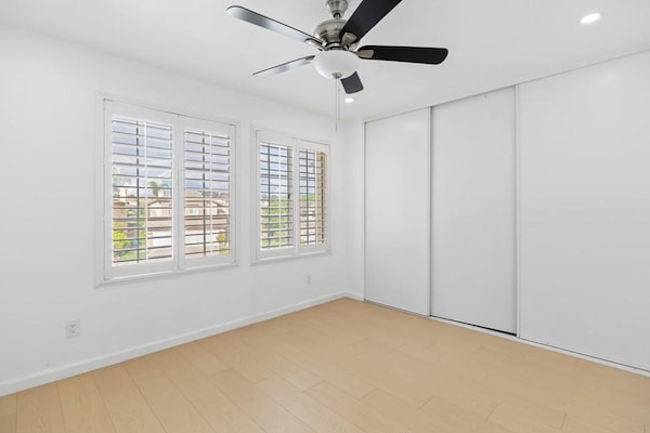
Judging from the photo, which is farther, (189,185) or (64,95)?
(189,185)

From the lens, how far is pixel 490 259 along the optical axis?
10.8 feet

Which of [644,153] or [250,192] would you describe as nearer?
[644,153]

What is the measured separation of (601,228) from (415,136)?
2.03 metres

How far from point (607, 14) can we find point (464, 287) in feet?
8.33

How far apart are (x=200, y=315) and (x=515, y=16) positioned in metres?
3.49

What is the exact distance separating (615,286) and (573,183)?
0.88 meters

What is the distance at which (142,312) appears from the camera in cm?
279

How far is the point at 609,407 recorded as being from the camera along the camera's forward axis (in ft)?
6.61

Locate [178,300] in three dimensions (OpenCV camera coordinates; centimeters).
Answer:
(-137, 78, 300)

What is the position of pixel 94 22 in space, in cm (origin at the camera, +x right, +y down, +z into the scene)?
(-154, -130, 219)

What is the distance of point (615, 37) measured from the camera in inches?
90.7

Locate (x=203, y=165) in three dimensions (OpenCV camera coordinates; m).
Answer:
(-1.18, -0.50, 3.14)

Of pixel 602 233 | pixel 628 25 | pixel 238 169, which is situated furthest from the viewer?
pixel 238 169

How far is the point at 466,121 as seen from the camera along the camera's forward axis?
3.46 metres

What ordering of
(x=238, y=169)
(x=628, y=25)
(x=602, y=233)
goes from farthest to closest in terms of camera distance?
1. (x=238, y=169)
2. (x=602, y=233)
3. (x=628, y=25)

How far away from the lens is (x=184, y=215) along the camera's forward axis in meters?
3.02

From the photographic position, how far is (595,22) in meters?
2.12

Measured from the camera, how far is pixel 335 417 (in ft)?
6.41

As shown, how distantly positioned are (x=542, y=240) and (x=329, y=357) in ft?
7.14

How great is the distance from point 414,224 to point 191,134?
8.70 ft

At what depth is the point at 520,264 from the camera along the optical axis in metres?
3.03

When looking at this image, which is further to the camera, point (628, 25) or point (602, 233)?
point (602, 233)
